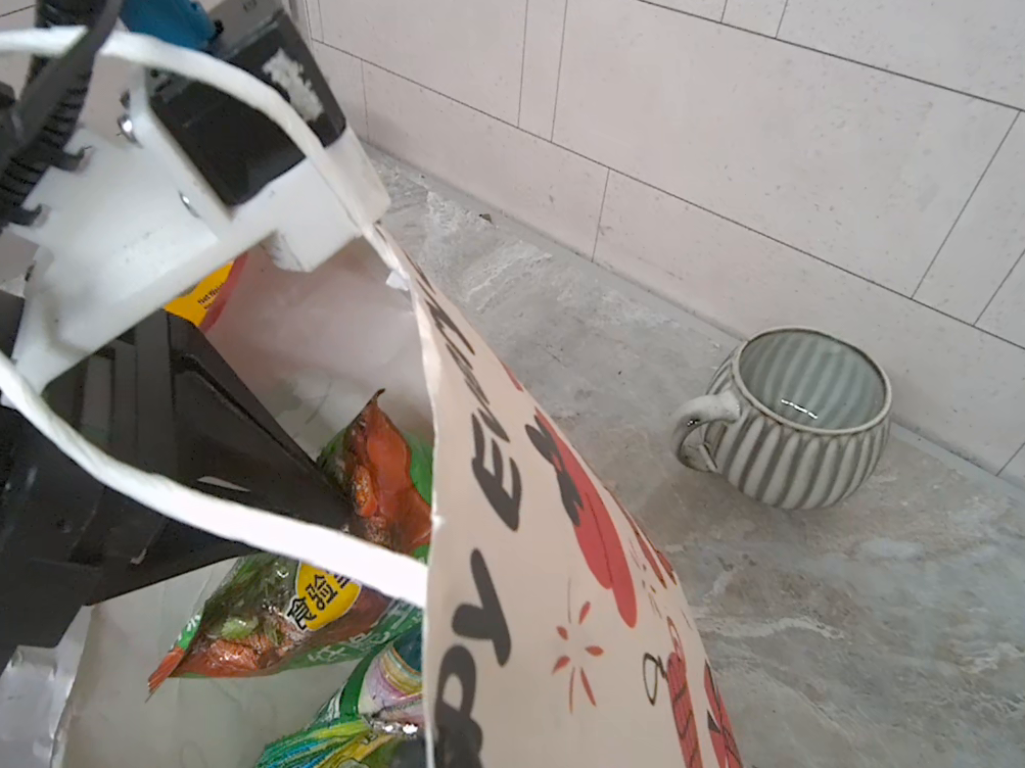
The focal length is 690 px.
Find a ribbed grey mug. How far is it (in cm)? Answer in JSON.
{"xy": [784, 428], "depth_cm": 38.4}
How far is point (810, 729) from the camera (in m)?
0.35
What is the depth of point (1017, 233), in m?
0.40
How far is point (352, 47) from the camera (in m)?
0.72
